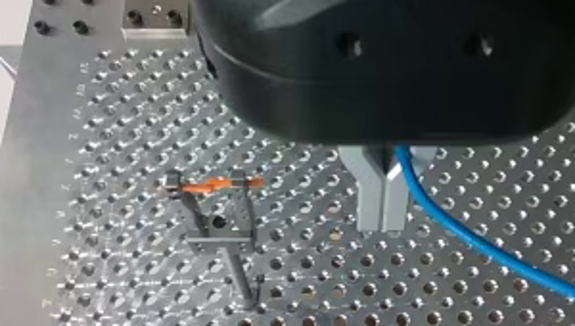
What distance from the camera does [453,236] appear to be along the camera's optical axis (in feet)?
1.269

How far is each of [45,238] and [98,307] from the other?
0.201 feet

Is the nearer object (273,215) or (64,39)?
(273,215)

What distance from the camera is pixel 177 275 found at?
38.2 centimetres

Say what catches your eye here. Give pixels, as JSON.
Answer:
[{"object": "clip", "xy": [215, 217]}, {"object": "blue cable", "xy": [541, 279]}]

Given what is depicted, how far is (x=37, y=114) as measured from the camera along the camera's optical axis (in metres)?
0.441

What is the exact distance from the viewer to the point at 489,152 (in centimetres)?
41.5

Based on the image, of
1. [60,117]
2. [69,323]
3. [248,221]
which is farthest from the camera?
[60,117]

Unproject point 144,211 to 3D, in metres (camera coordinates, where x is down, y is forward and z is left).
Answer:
(0.033, 0.403, 0.096)

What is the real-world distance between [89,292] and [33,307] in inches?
1.33

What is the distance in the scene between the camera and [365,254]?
1.260 feet

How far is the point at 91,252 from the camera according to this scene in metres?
0.392

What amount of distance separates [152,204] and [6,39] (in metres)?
0.204

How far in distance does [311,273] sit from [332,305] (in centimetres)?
2.5

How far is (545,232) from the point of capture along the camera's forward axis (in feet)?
1.266

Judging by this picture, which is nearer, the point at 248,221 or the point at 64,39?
the point at 248,221

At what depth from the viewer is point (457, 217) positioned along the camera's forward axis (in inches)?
15.46

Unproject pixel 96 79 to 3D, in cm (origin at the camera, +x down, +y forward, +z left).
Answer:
(-6.2, 45.5, 14.2)
